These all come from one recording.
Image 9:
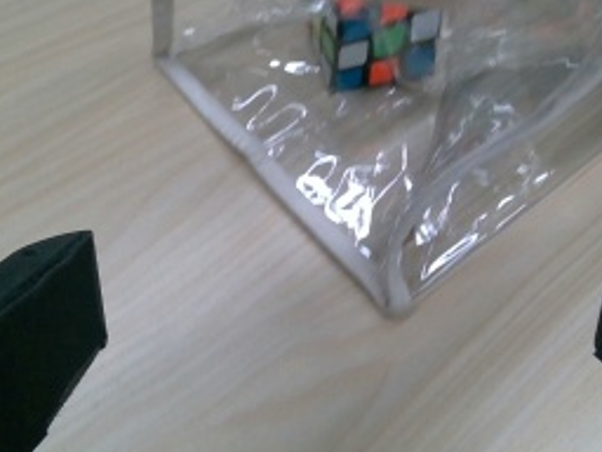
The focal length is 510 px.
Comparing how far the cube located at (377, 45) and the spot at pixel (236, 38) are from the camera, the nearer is the cube located at (377, 45).
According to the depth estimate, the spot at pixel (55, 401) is 8 centimeters from the camera.
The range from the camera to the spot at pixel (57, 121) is 28 centimeters.
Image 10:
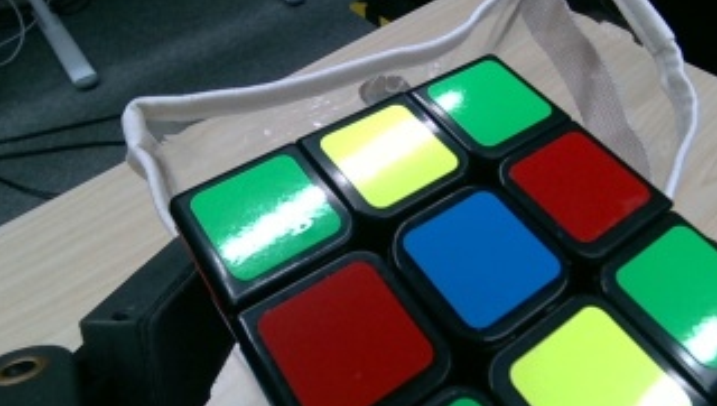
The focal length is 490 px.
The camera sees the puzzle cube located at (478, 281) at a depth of 6 centimeters.
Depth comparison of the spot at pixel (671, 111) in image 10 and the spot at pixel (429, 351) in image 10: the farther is the spot at pixel (671, 111) in image 10.
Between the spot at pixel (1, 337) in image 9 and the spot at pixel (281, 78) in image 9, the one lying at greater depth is the spot at pixel (281, 78) in image 9.
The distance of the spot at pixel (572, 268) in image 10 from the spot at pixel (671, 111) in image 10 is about 46 centimeters.
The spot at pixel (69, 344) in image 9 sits 8 centimeters from the camera.
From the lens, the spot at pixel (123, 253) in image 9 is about 23 centimeters away.
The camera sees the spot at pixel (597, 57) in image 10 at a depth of 26 centimeters.
